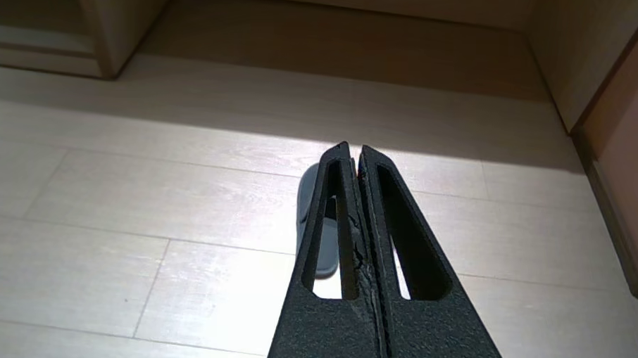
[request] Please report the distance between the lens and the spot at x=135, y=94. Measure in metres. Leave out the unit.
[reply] 1.128
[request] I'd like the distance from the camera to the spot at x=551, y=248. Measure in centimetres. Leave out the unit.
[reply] 91.6
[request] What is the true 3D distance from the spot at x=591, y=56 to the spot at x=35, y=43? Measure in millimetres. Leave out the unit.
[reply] 1359
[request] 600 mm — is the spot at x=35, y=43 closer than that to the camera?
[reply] no
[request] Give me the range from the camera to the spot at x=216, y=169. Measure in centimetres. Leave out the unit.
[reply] 98.6
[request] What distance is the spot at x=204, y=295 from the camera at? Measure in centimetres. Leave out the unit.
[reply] 79.1
